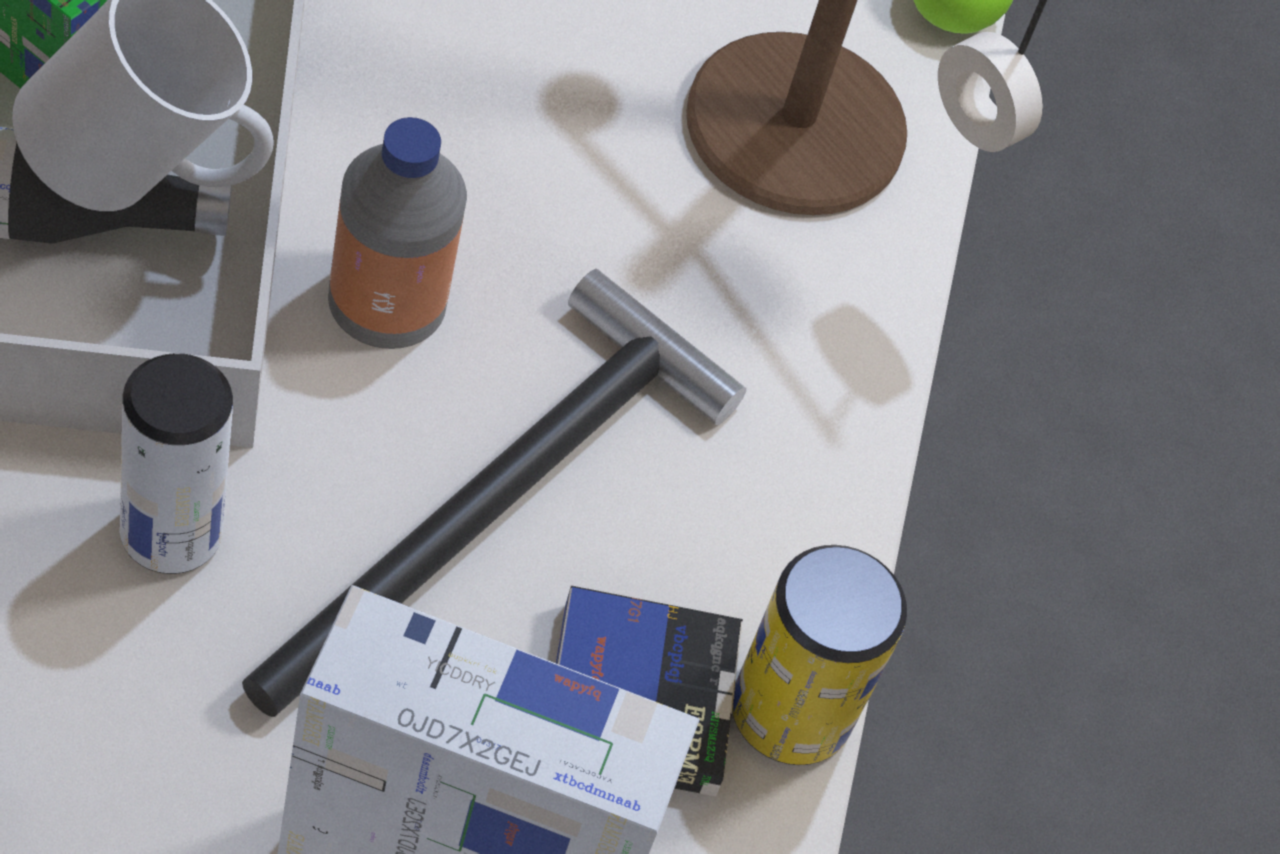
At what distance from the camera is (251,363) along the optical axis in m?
1.436

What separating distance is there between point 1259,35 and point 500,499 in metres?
1.502

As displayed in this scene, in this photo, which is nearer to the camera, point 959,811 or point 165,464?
point 165,464

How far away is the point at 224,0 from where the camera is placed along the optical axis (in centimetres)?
165.8

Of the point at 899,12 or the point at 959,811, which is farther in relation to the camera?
the point at 959,811

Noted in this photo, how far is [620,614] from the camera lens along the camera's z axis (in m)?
1.453

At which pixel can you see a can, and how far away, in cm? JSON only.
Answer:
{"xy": [174, 462], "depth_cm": 135.2}

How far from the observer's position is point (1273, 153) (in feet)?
8.743

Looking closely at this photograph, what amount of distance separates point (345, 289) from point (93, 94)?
179 millimetres

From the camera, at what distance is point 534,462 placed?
1494mm

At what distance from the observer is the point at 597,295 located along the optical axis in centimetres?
155.9

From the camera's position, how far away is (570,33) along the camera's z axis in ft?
5.554

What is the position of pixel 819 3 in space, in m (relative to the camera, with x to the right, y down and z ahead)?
(0.102, -0.241, 1.584)

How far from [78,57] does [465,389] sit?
0.278 meters

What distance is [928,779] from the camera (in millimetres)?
2236

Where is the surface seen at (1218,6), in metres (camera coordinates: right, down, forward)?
(0.573, -0.417, 2.759)

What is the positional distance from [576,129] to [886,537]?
1.042ft
